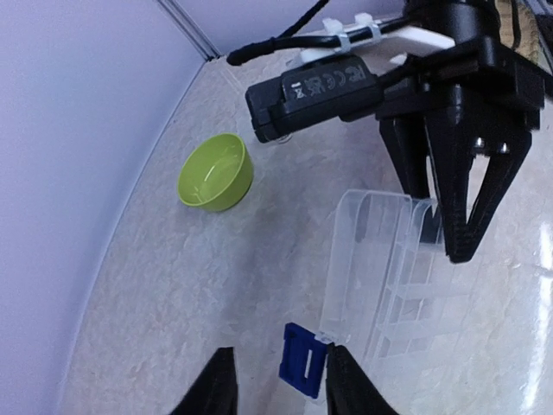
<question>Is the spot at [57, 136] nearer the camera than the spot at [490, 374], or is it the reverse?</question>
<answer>spot at [490, 374]</answer>
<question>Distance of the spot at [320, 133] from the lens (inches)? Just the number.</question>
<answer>15.3</answer>
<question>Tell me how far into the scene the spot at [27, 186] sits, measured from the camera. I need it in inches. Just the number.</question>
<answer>16.1</answer>
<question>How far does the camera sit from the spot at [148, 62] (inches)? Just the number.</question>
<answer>23.8</answer>
